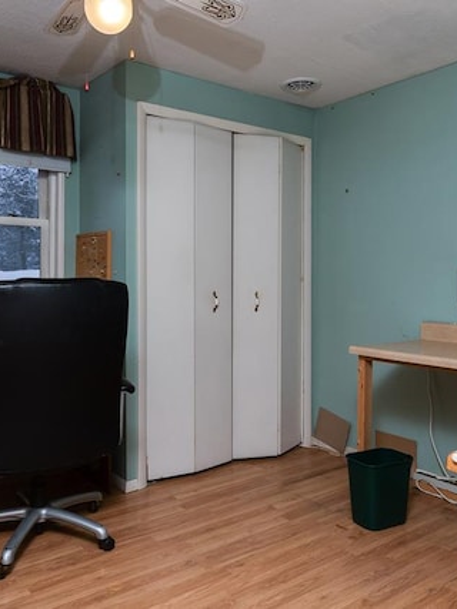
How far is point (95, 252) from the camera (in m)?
3.096
